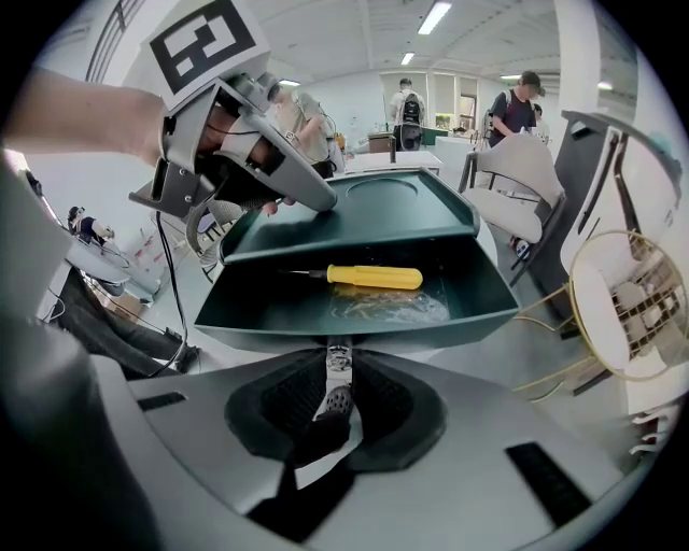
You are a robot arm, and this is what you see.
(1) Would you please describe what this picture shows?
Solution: A wide-angle view of a bright room shows a dark green box with its lid partly off and a yellow-handled screwdriver inside, with a hand-held gripper at the lid and people and chairs in the background.
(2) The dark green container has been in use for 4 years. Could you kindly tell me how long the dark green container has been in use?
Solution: The dark green container has been in use for 4 years.
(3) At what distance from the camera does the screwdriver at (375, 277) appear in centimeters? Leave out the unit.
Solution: 15.2
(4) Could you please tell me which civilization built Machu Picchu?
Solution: Machu Picchu was built by the Inca civilization.
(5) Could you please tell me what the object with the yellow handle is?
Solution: A screwdriver
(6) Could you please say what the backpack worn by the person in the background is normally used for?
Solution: Carrying belongings
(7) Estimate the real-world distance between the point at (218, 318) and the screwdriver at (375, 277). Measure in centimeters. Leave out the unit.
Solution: 15.9
